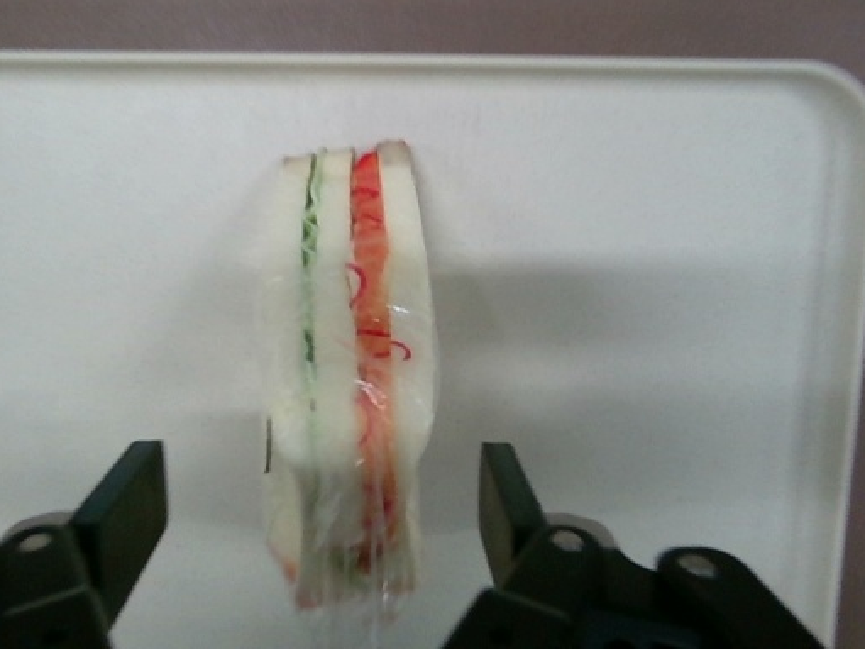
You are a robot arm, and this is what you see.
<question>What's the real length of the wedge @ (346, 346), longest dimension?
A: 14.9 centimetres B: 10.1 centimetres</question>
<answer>A</answer>
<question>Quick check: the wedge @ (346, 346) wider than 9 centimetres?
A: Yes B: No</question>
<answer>B</answer>
